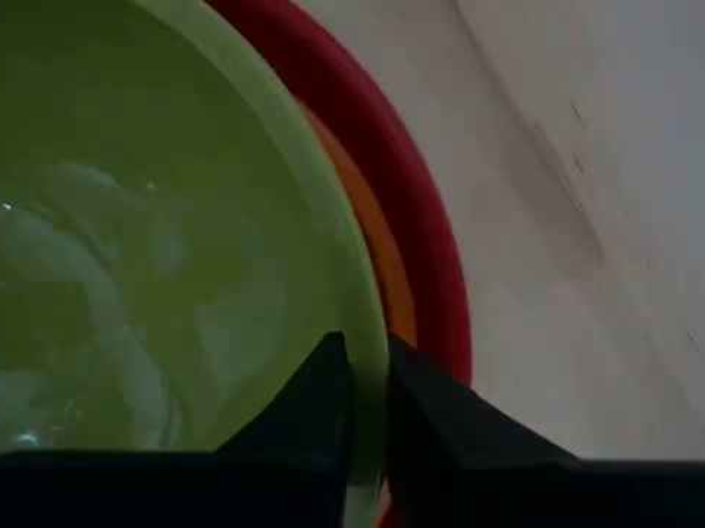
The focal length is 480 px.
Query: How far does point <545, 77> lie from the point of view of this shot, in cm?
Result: 23.2 centimeters.
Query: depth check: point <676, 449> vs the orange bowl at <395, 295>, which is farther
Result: Point <676, 449>.
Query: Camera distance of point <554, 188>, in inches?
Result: 9.3 inches.
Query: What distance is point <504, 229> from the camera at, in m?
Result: 0.240 meters.
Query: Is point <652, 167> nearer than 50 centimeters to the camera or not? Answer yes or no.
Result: Yes.
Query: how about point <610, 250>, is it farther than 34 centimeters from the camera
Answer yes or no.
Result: No.
